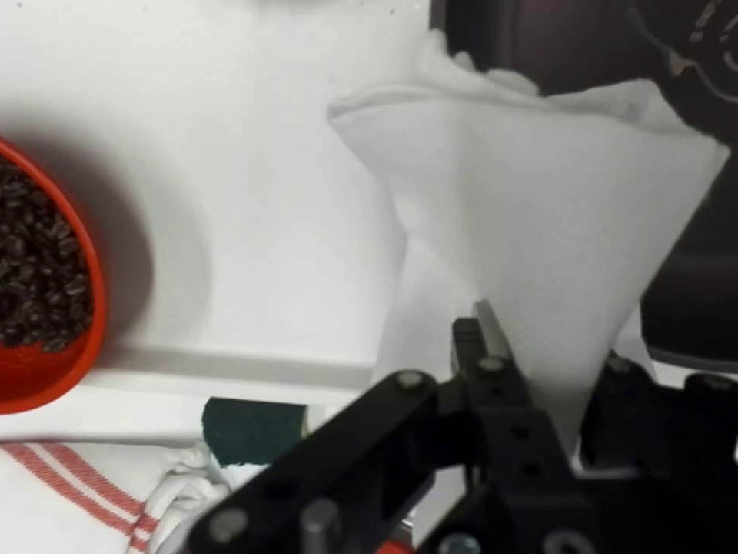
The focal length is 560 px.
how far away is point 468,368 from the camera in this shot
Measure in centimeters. 12.7 centimeters
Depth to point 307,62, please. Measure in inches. 11.9 inches
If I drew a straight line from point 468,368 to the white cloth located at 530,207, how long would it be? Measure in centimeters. 4.8 centimeters
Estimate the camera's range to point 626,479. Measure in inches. 3.8 inches
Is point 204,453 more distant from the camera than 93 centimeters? no
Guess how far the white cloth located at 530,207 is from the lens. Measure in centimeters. 14.5 centimeters
